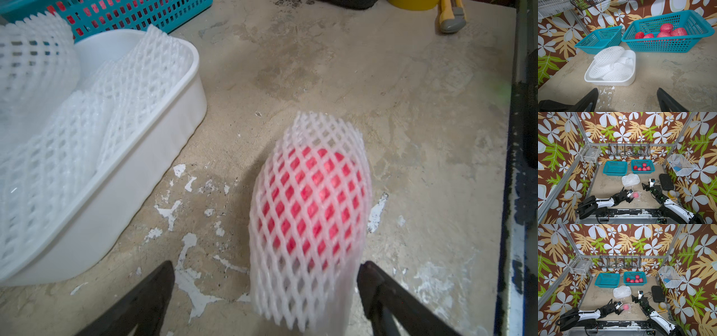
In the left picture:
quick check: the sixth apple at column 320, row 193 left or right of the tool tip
right

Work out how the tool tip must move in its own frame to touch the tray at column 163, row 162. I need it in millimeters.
103mm left; 6mm up; 105mm forward

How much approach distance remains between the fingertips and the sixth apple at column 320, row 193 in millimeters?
about 24mm

